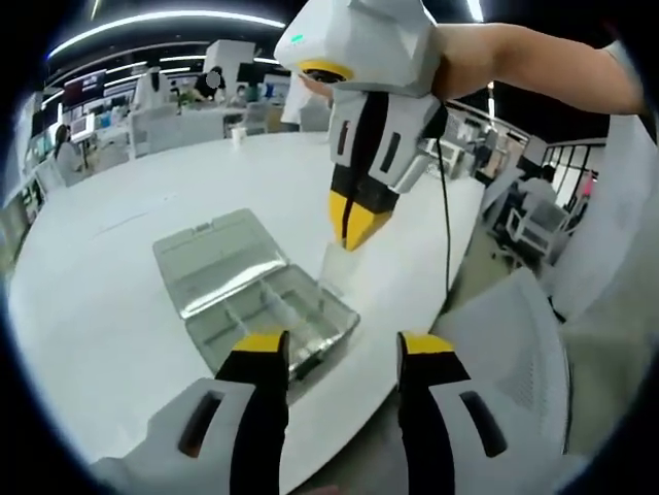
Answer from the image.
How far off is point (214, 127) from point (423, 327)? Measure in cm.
125.3 centimetres
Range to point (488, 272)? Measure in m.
1.804 metres
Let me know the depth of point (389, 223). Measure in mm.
529 millimetres
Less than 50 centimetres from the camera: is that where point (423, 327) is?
Yes
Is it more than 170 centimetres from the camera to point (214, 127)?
No
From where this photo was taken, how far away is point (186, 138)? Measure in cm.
82.8 centimetres
